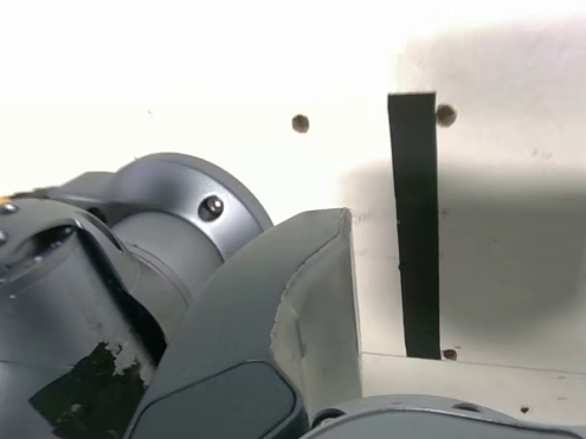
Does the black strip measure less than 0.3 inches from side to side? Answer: no
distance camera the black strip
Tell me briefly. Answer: 8.8 inches or so.
